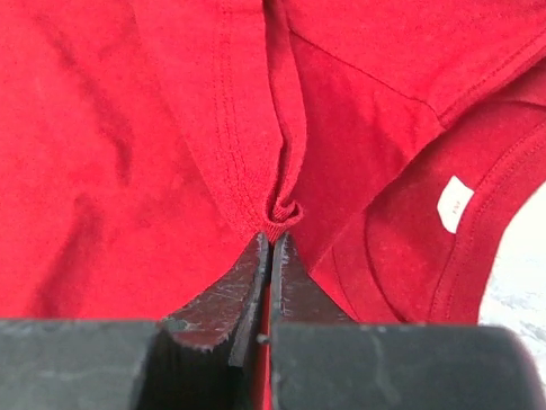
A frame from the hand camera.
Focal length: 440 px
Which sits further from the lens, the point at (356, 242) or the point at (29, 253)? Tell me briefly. The point at (29, 253) is more distant.
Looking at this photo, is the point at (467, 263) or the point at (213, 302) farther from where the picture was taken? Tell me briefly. The point at (467, 263) is further away.
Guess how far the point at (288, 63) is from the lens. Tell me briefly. I'd say 219 millimetres.
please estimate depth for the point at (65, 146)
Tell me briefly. It's 282 millimetres away.
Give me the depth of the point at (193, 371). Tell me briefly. The point at (193, 371) sits about 46 millimetres away.
